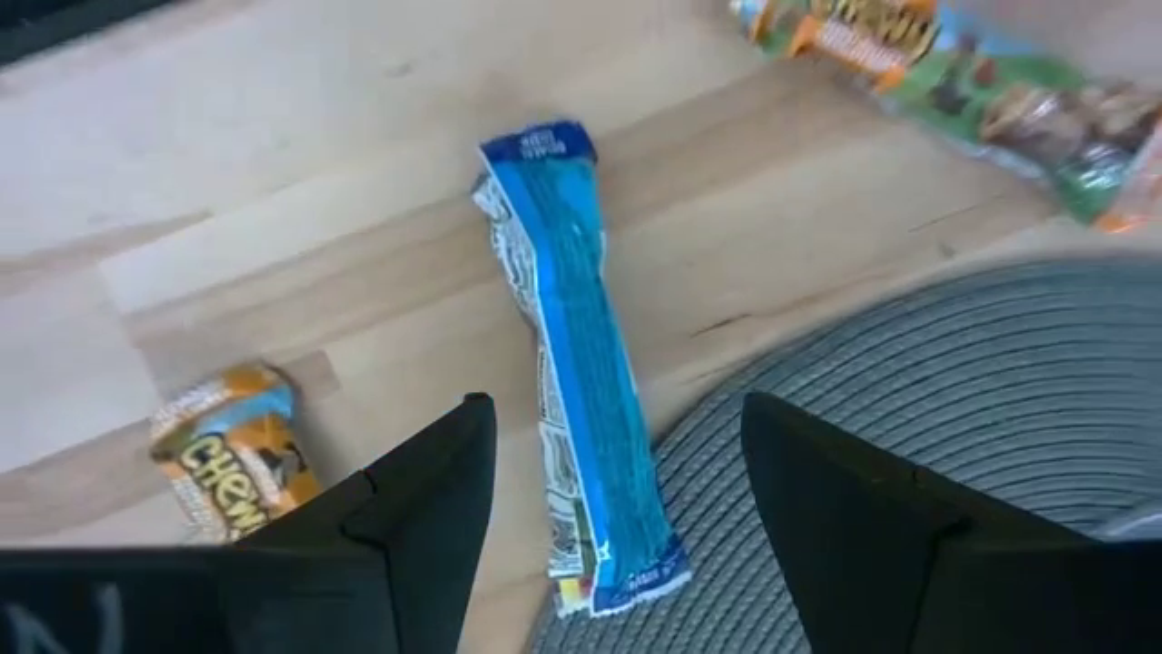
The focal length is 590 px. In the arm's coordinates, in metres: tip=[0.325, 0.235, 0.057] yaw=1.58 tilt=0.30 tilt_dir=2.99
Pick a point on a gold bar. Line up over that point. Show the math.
Gold bar: at (229, 445)
Spot straight below the gripper: (612, 384)
Error right in the picture: about -0.097 m
Error up in the picture: about -0.016 m
Picture right, in the arm's axes = (cos(yaw), sin(yaw)) = (cos(1.58), sin(1.58)) = (-0.009, 1.000)
Picture up, in the arm's axes = (-sin(yaw), cos(yaw)) = (-1.000, -0.009)
Move = error right * picture right + error up * picture up = -0.097 * (-0.009, 1.000) + (-0.016) * (-1.000, -0.009) = (0.017, -0.097) m
Target = tip + move = (0.325, 0.235) + (0.017, -0.097) = (0.342, 0.138) m
Length of the move = sqrt(0.017^2 + (-0.097)^2) = 0.098 m
Lined up before the move (within 0.02 m)? 0.098 >= 0.02, so no
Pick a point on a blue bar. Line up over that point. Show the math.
Blue bar: at (580, 445)
Spot straight below the gripper: (612, 384)
Error right in the picture: about -0.008 m
Error up in the picture: about -0.015 m
Picture right, in the arm's axes = (cos(yaw), sin(yaw)) = (cos(1.58), sin(1.58)) = (-0.009, 1.000)
Picture up, in the arm's axes = (-sin(yaw), cos(yaw)) = (-1.000, -0.009)
Move = error right * picture right + error up * picture up = -0.008 * (-0.009, 1.000) + (-0.015) * (-1.000, -0.009) = (0.015, -0.008) m
Target = tip + move = (0.325, 0.235) + (0.015, -0.008) = (0.340, 0.227) m
Length of the move = sqrt(0.015^2 + (-0.008)^2) = 0.017 m
Lined up before the move (within 0.02 m)? 0.017 < 0.02, so yes
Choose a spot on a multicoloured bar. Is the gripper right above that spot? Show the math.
Multicoloured bar: at (945, 53)
Spot straight below the gripper: (612, 384)
Error right in the picture: about 0.083 m
Error up in the picture: about 0.083 m
Picture right, in the arm's axes = (cos(yaw), sin(yaw)) = (cos(1.58), sin(1.58)) = (-0.009, 1.000)
Picture up, in the arm's axes = (-sin(yaw), cos(yaw)) = (-1.000, -0.009)
Move = error right * picture right + error up * picture up = 0.083 * (-0.009, 1.000) + 0.083 * (-1.000, -0.009) = (-0.084, 0.082) m
Target = tip + move = (0.325, 0.235) + (-0.084, 0.082) = (0.241, 0.317) m
Length of the move = sqrt((-0.084)^2 + 0.082^2) = 0.117 m
Lined up (within 0.02 m)? 0.117 >= 0.02, so no
